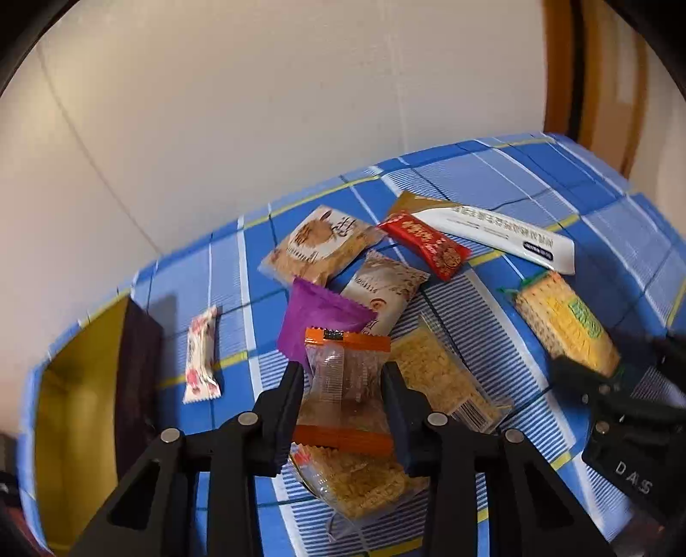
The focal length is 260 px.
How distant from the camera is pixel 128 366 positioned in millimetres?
154

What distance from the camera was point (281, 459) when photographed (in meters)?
0.07

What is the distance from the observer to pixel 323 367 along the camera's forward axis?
118 millimetres

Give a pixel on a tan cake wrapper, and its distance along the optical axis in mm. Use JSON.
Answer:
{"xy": [320, 247], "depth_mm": 201}

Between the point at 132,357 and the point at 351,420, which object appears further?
the point at 132,357

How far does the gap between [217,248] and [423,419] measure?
10.71 inches

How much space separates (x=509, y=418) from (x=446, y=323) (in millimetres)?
75

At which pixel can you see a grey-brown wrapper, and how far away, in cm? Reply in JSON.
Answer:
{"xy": [388, 291], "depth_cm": 17.4}

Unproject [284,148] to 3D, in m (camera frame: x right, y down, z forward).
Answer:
(-0.071, -0.187, 0.284)

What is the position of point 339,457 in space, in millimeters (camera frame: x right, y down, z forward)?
(-1, 72, 105)

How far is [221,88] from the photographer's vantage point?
19.8 cm

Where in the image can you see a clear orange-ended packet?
[345,386]

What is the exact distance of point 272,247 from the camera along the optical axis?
247 mm

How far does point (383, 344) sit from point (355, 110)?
0.978ft

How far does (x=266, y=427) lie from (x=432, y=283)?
15.0cm

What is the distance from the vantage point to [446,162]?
0.27 m

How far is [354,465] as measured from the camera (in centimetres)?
10.2

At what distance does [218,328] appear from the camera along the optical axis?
8.09 inches

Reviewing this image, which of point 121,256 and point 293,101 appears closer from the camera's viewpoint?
point 293,101
